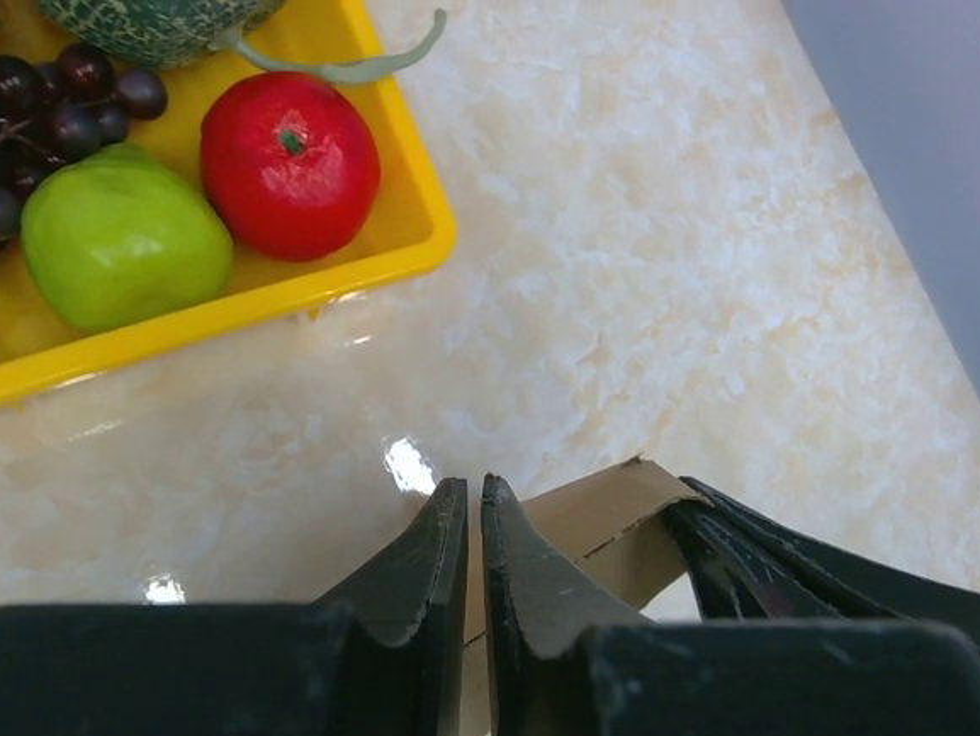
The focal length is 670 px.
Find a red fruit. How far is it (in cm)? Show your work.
Location: (287, 152)
Opposite edges: (290, 73), (290, 260)
Span in pixels = 260 − 73 = 187 px
Physical span ≈ 7.2 cm
Distance from the camera = focal length × physical span ÷ span in pixels = 670 × 7.2 ÷ 187 = 25.8 cm
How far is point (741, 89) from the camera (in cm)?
45.8
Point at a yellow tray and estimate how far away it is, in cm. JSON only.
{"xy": [413, 216], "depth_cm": 29.2}
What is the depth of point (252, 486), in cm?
30.1
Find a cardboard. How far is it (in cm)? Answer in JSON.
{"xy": [598, 519], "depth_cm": 19.2}
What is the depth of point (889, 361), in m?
0.469
